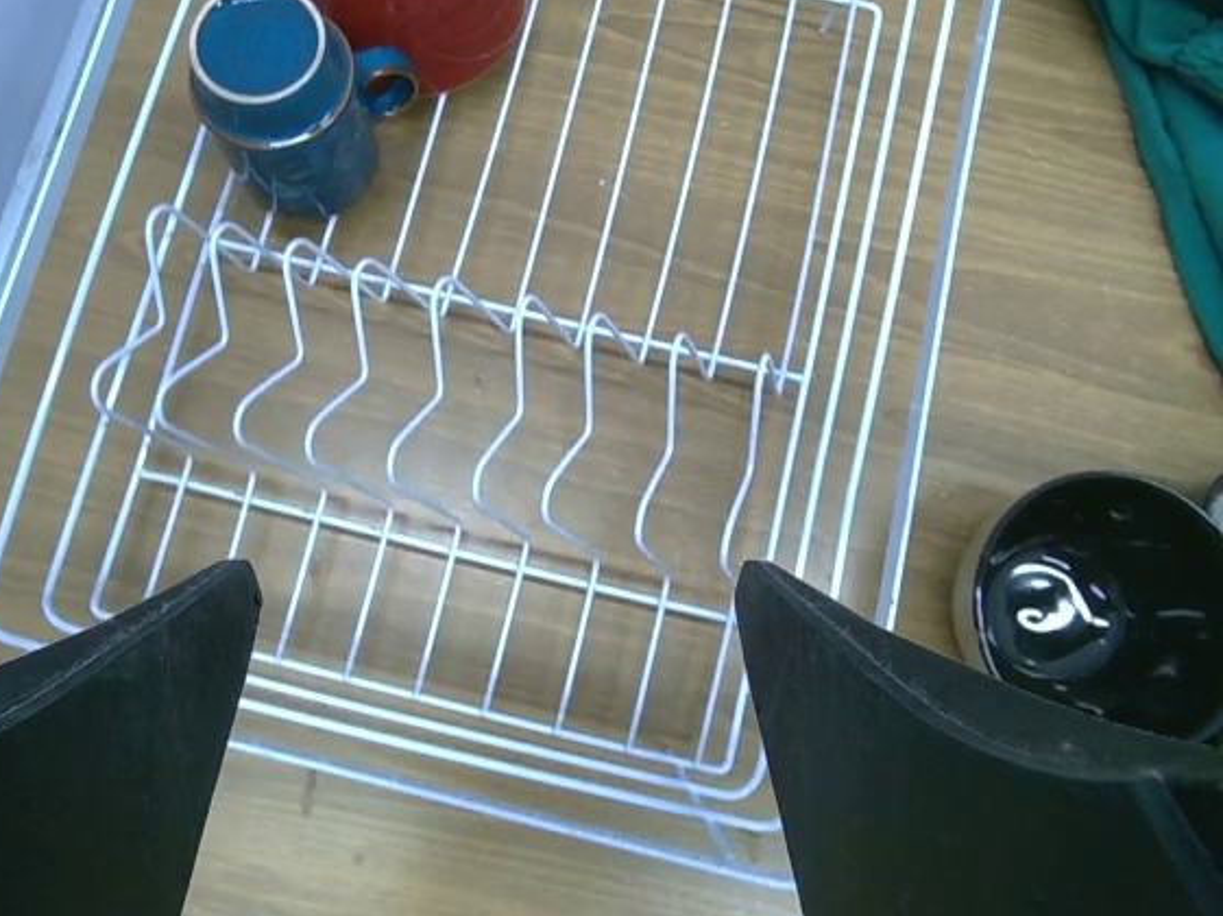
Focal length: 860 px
### What distance separates the dark-blue mug at (291, 103) from the red cup at (445, 1)? (Unit: millimetres) Use a full sentence.
The 3D distance between the dark-blue mug at (291, 103) and the red cup at (445, 1) comes to 96 millimeters.

### open gripper how much for the dark-blue mug? (Unit: millimetres) Tell me briefly.
In reality, the dark-blue mug is 88 millimeters wide.

